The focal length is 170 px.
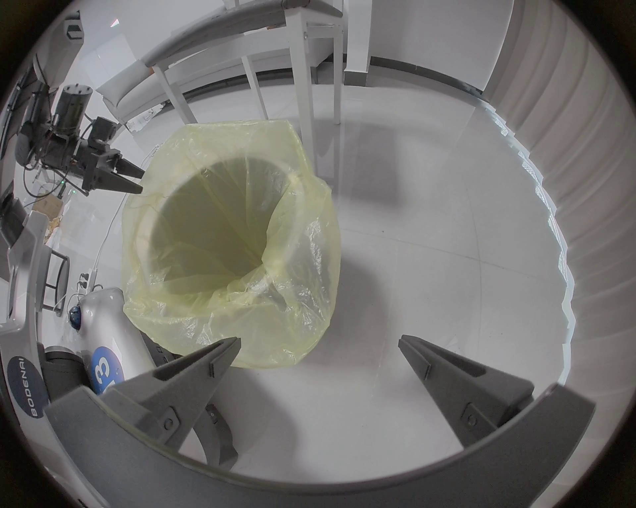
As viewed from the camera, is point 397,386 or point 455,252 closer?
point 397,386

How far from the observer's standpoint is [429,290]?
1.189 ft

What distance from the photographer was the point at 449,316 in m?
0.336

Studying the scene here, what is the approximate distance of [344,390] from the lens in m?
0.302

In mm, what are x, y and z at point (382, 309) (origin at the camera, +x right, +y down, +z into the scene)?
(142, 122, 357)

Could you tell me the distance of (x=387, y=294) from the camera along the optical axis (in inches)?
14.46

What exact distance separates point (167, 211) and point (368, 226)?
1.377 ft

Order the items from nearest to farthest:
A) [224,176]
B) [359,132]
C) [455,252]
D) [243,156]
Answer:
[243,156] < [224,176] < [455,252] < [359,132]

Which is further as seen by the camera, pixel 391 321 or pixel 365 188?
pixel 365 188

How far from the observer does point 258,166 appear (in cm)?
20.2

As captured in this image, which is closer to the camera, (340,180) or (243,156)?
(243,156)

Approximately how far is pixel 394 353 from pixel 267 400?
299 millimetres

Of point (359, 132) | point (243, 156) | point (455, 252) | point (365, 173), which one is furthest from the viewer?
point (359, 132)

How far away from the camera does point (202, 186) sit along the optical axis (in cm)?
22.6

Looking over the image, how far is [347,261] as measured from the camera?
1.313 ft

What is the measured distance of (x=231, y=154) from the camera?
0.201 metres

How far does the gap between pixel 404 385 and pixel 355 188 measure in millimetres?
518

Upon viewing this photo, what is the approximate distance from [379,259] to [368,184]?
0.763 ft

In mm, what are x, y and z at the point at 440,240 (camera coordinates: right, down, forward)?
(330, -36, 402)

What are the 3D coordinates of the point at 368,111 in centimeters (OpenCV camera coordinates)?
(23.9, -67.2, 64.3)

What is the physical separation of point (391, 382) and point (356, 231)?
363 millimetres

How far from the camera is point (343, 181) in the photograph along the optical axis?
1.592ft
